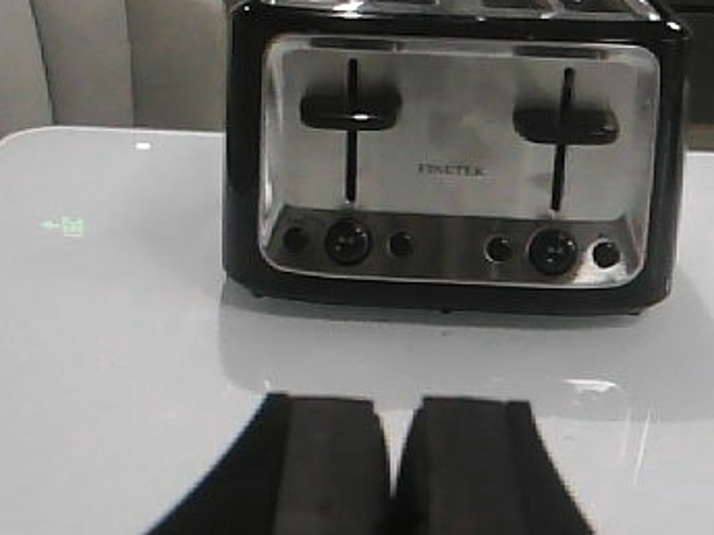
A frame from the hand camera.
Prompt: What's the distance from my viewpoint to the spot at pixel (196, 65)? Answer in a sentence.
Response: Looking through the camera, the spot at pixel (196, 65) is about 165.8 centimetres away.

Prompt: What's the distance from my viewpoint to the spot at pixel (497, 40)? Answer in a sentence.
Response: Looking through the camera, the spot at pixel (497, 40) is about 52.8 centimetres away.

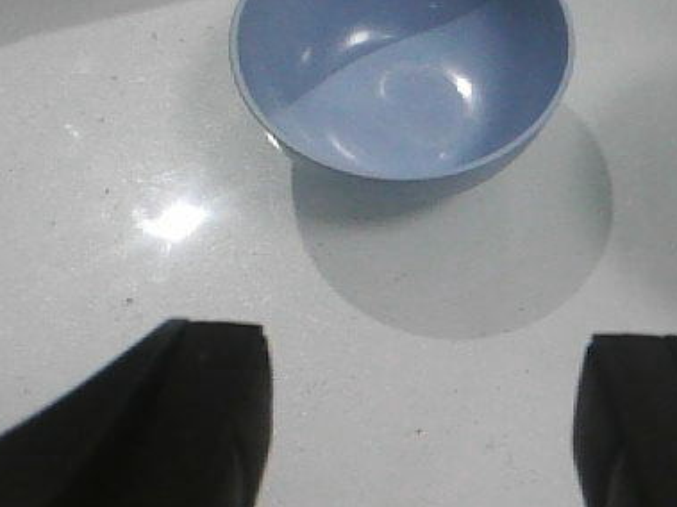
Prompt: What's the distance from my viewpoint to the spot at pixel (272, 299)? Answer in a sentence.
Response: Looking through the camera, the spot at pixel (272, 299) is about 35.5 centimetres away.

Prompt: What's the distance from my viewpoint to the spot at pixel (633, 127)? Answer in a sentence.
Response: Looking through the camera, the spot at pixel (633, 127) is about 37.8 centimetres away.

